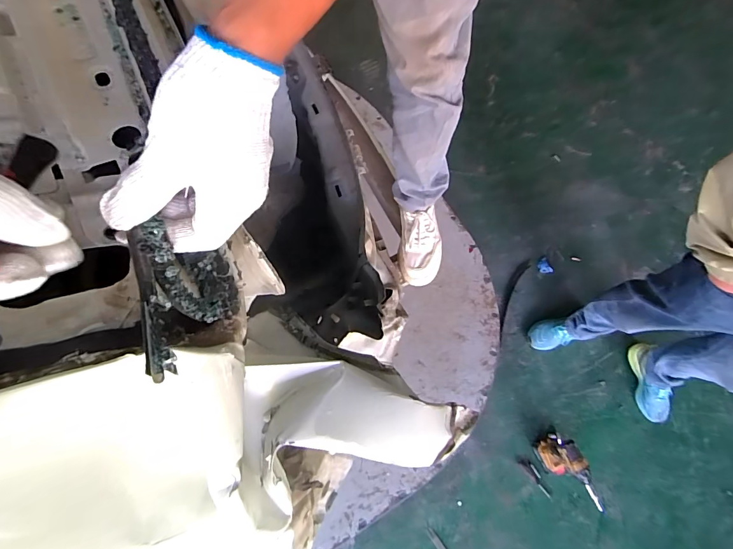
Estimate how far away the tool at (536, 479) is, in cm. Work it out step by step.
Edge pixels: (518, 458), (550, 495)
Real span across the line of sight ≈ 17.8 cm
Apparent span = √((550 - 518)² + (495 - 458)²) = 49 px
Focal length ≈ 390 px
Depth = focal length × real span / apparent span = 390 × 17.8 / 49 = 141.7 cm
